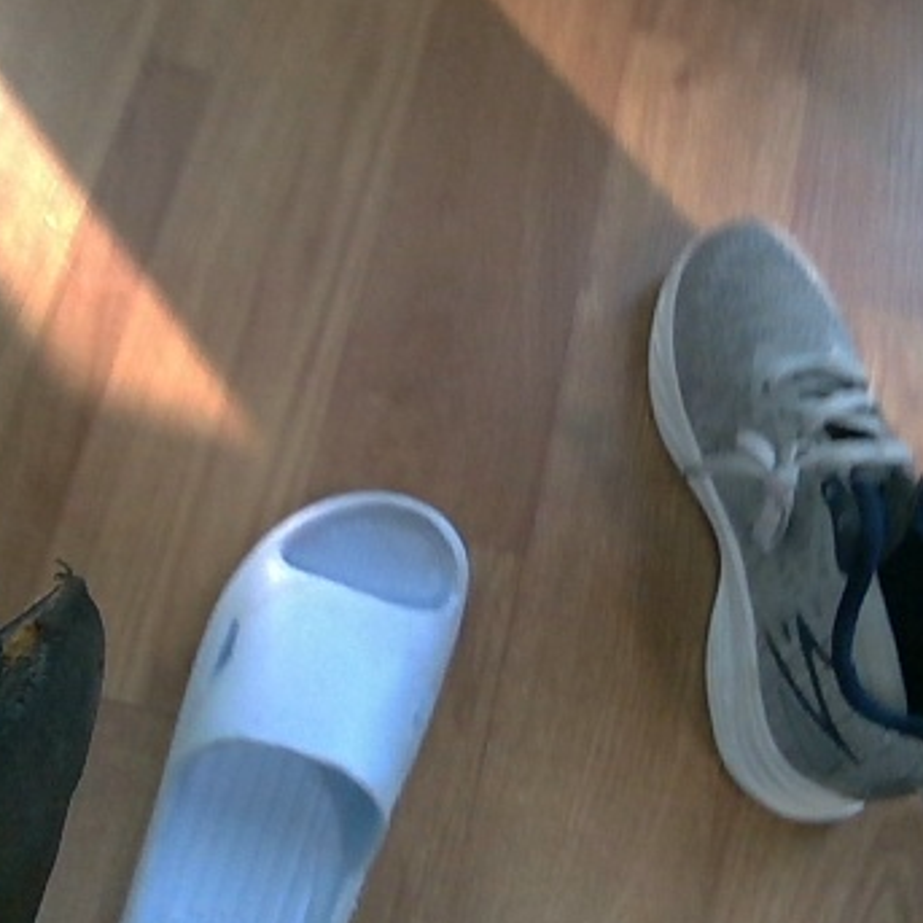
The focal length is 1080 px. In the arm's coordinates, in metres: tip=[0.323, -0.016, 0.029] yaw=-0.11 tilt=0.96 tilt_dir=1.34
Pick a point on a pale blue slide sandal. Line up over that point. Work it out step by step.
Pale blue slide sandal: at (278, 754)
Going straight down, the gripper lands at: (272, 816)
Offset right in the image ~ 0.000 m
Offset up in the image ~ 0.024 m
Image right, in the arm's axes = (cos(yaw), sin(yaw)) = (cos(-0.11), sin(-0.11)) = (0.994, -0.110)
Image up, in the arm's axes = (-sin(yaw), cos(yaw)) = (0.110, 0.994)
Move = offset right * image right + offset up * image up = 0.000 * (0.994, -0.110) + 0.024 * (0.110, 0.994) = (0.003, 0.024) m
New position = tip + move = (0.323, -0.016) + (0.003, 0.024) = (0.326, 0.008) m
Length of the move = sqrt(0.003**2 + 0.024**2) = 0.024 m
Lined up already (within 0.02 m)? 0.024 >= 0.02, so no
